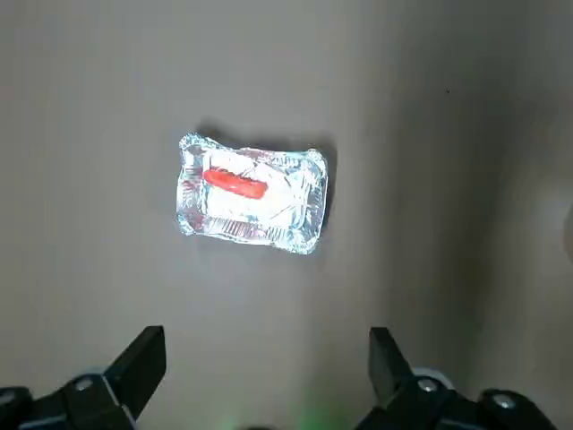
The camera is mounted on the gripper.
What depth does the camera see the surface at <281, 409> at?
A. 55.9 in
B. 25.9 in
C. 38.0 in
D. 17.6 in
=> B. 25.9 in
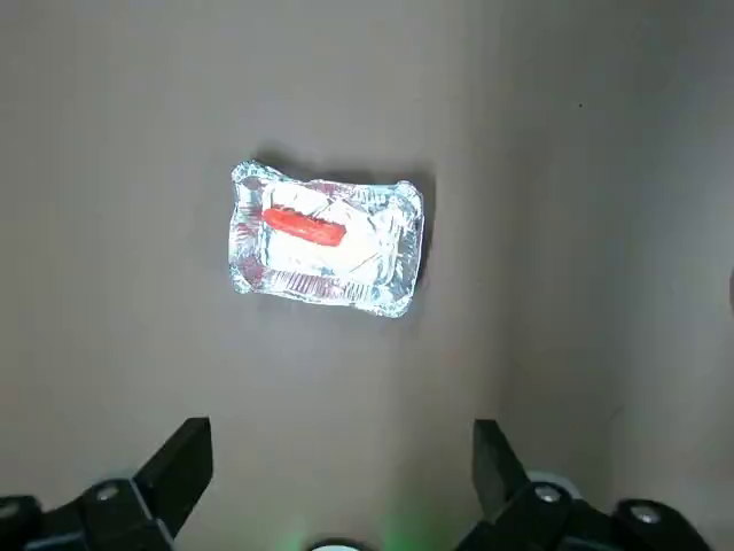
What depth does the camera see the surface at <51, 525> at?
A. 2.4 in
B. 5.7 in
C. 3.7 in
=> C. 3.7 in
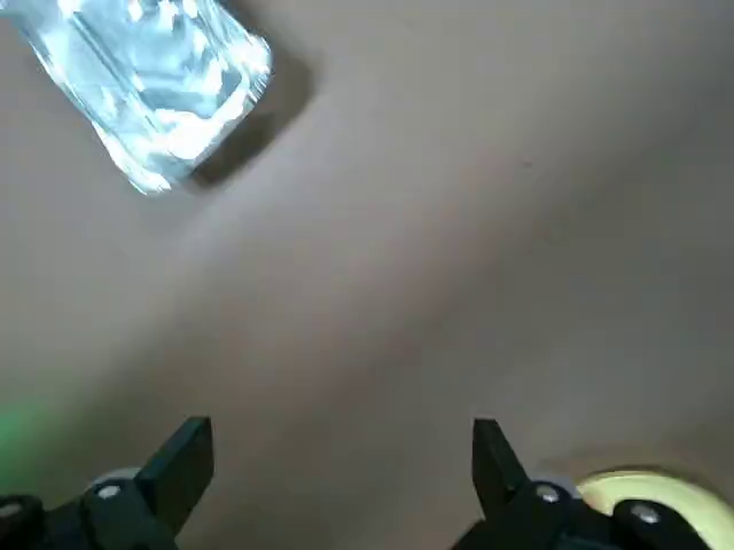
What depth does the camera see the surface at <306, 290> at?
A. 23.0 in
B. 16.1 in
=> B. 16.1 in
